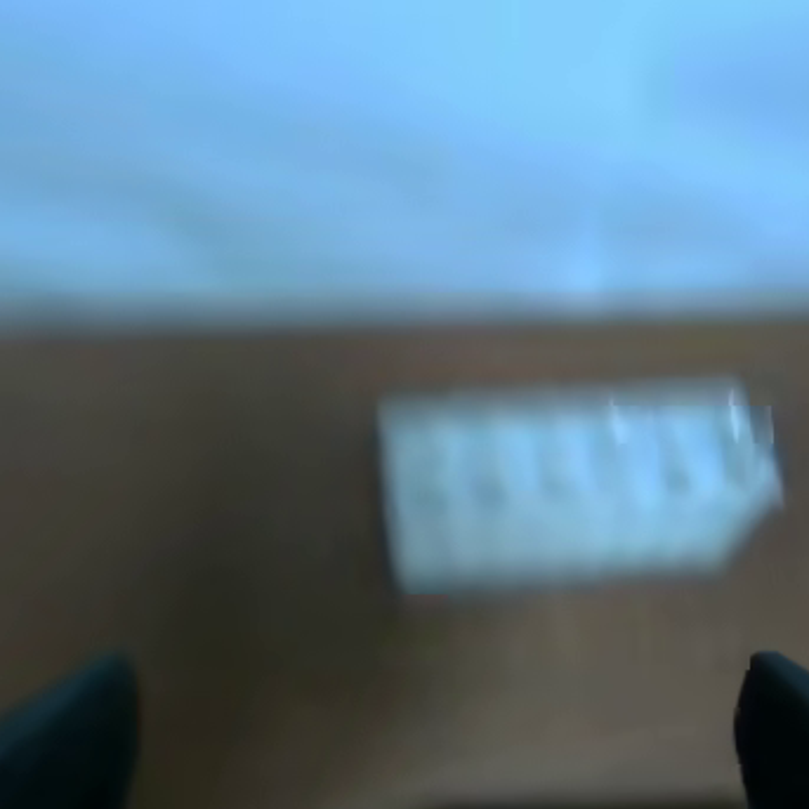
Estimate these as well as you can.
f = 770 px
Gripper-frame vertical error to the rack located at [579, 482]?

down 0.120m

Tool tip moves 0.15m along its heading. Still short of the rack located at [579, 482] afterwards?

yep

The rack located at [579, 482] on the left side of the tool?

nope

